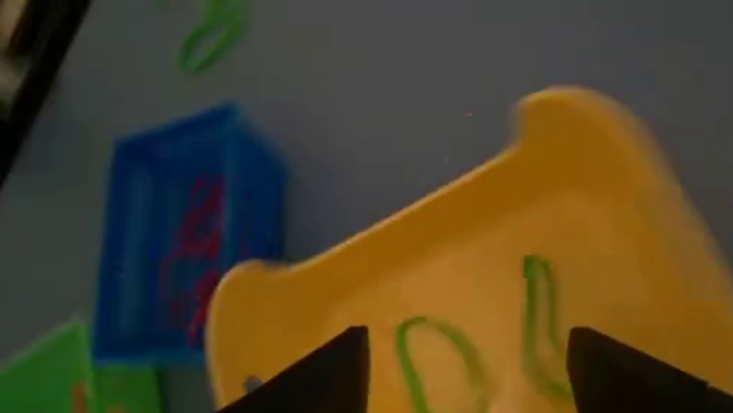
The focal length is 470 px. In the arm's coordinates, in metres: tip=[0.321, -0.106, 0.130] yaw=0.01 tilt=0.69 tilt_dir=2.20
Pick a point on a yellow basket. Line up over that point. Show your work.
Yellow basket: at (614, 218)
Where the gripper would land: (573, 348)
Error right in the picture ~ 0.024 m
Error up in the picture ~ 0.062 m
Picture right, in the arm's axes = (cos(yaw), sin(yaw)) = (cos(0.01), sin(0.01)) = (1.000, 0.010)
Picture up, in the arm's axes = (-sin(yaw), cos(yaw)) = (-0.010, 1.000)
Move = error right * picture right + error up * picture up = 0.024 * (1.000, 0.010) + 0.062 * (-0.010, 1.000) = (0.023, 0.062) m
Goal = tip + move = (0.321, -0.106) + (0.023, 0.062) = (0.344, -0.044) m
Distance to move = sqrt(0.023**2 + 0.062**2) = 0.066 m
Lined up already (within 0.02 m)? 0.066 >= 0.02, so no
